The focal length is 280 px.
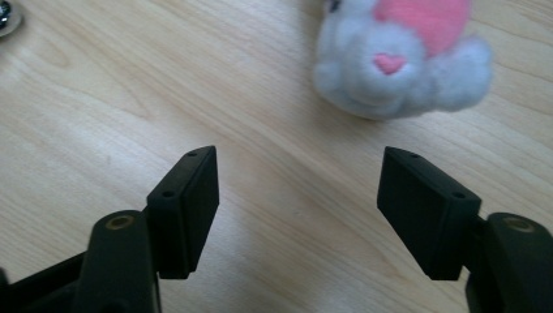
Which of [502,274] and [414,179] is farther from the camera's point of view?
[414,179]

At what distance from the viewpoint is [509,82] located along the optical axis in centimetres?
13.5

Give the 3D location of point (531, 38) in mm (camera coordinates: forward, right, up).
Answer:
(135, 122, 57)

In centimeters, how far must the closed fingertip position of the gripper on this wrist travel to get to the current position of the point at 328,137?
3.4

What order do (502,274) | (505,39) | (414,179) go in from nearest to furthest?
(502,274)
(414,179)
(505,39)

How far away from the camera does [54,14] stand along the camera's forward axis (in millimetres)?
139

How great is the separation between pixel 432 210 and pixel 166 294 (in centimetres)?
12.6

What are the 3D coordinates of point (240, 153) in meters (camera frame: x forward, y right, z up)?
(0.138, -0.017, 0.002)

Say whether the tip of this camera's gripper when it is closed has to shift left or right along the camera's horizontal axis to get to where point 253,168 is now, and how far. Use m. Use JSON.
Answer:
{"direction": "left", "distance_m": 0.020}

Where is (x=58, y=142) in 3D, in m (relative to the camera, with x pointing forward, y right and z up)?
(0.139, -0.108, 0.007)

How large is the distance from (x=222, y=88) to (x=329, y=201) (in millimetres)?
76

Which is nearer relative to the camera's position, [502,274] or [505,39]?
[502,274]

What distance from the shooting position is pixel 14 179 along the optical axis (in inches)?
5.48

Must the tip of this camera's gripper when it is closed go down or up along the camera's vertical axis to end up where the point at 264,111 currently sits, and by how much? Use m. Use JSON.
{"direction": "up", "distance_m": 0.030}

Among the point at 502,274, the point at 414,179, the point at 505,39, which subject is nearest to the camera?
the point at 502,274

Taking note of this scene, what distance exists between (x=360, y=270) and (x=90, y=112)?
0.504 feet

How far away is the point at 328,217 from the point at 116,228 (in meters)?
0.096

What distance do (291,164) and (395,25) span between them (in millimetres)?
75

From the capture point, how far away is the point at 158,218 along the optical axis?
0.070 metres

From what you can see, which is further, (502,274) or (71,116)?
(71,116)

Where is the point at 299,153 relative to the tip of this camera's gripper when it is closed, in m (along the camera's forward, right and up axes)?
(0.025, 0.003, 0.010)

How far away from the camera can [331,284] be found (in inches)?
5.40

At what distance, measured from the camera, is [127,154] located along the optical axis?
13.9 centimetres

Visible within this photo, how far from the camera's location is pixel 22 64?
139 mm

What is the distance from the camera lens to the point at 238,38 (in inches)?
5.41

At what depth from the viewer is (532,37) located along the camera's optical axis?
135mm

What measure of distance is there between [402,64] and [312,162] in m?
0.066
